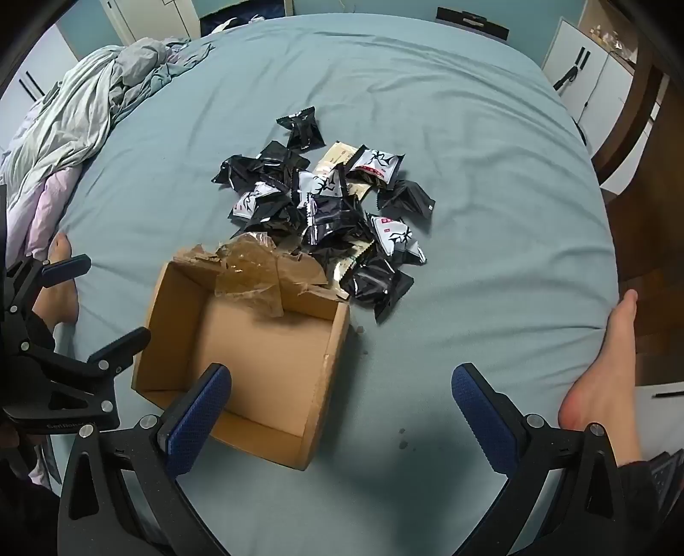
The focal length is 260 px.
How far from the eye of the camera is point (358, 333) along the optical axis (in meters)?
0.259

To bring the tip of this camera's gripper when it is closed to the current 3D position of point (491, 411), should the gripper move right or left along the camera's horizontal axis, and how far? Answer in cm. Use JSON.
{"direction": "right", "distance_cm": 5.0}

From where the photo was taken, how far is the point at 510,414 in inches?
2.73

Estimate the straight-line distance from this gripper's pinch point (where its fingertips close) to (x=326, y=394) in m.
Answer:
0.072

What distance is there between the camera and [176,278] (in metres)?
0.228

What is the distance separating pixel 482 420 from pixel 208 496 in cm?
32.4

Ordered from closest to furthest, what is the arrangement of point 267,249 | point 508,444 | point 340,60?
point 508,444 < point 267,249 < point 340,60

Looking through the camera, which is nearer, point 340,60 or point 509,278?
point 509,278

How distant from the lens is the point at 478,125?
0.320 m

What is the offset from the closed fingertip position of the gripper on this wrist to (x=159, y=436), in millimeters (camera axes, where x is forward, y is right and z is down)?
(-70, -57, 9)

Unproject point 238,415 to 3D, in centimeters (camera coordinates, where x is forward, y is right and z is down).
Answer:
(24.5, -10.7, 13.3)

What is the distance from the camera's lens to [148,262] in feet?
0.971

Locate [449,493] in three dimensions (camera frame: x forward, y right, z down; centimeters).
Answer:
(20.9, 11.6, 22.0)

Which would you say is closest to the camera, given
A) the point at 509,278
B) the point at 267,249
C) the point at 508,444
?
the point at 508,444

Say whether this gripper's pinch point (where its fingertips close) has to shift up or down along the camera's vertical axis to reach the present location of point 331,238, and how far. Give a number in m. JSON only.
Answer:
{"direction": "up", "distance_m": 0.086}

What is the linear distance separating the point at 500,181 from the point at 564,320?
19.8 cm

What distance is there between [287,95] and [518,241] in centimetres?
41.9

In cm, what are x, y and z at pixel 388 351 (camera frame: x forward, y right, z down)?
(25.3, 4.6, 6.1)

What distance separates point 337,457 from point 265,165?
33.1 cm

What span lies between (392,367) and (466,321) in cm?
8.9

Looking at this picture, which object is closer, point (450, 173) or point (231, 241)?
point (231, 241)

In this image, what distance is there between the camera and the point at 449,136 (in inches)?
12.36

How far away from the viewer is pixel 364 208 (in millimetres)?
289

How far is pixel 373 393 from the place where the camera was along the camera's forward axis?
0.245 metres

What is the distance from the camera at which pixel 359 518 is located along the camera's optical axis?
8.19 inches

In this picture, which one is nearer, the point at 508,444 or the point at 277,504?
the point at 508,444
